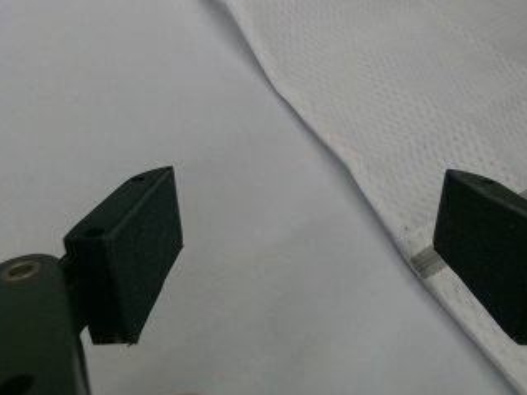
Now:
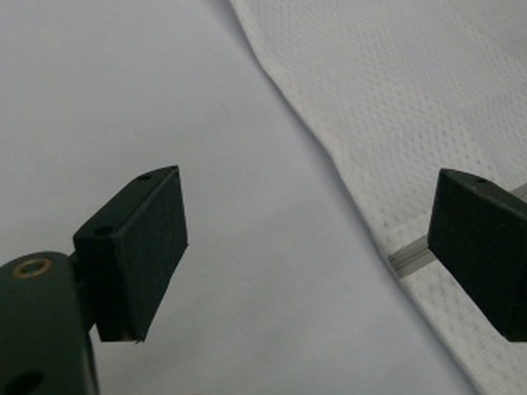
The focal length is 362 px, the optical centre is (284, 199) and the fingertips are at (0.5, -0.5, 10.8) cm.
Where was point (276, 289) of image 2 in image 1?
[304, 296]
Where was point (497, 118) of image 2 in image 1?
[507, 121]
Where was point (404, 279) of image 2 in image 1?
[429, 279]
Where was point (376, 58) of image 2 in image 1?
[383, 74]
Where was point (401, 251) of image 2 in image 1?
[423, 252]
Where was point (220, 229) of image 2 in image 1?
[247, 243]
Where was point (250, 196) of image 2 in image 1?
[273, 210]
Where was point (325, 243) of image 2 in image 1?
[347, 249]
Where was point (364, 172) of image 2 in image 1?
[380, 180]
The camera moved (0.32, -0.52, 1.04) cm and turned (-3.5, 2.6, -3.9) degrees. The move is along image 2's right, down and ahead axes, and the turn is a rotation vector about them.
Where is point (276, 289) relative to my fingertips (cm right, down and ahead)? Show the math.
Match in image 1: (304, 296)
Lens distortion: small
Without the rotation = (304, 296) rotated by (3.5, -2.6, 3.9) degrees = (282, 273)
Shift in y = 273 − 289 = -16 px
Pixels from centre = 273 − 199 = 74 px
Depth = (focal length × move down − pixels from centre × move ahead) ÷ shift = (362 × (-0.52) − 74 × 1.04) ÷ (-16) = (-188.24 − 76.96) ÷ (-16) = -265.2 ÷ (-16) = 16.6 cm
Right of the camera = (x − centre x) × depth ÷ focal length = (276 − 284) × 16.6 ÷ 362 = -0.4 cm
Down from the camera = (y − centre y) × depth ÷ focal length = (289 − 199) × 16.6 ÷ 362 = 4.1 cm
From the fingertips = (right, down, depth) − fingertips = (-0.4, 4.1, 16.6) − (0.5, -0.5, 10.8) = (-0.9, 4.6, 5.8) cm
Between the fingers? no
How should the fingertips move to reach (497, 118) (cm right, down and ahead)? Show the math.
Match in image 1: (507, 121)
Lens distortion: small
Without the rotation = (507, 121) rotated by (3.5, -2.6, 3.9) degrees = (493, 115)
Shift in x = 493 − 497 = -4 px, too small to triangulate
Depth by eye ≈ 25.1 cm
Right of the camera ≈ 14.9 cm
Down from the camera ≈ -5.7 cm
From the fingertips = (right, down, depth) − fingertips = (14.9, -5.7, 25.1) − (0.5, -0.5, 10.8) = (14.4, -5.2, 14.3) cm
Between the fingers? no
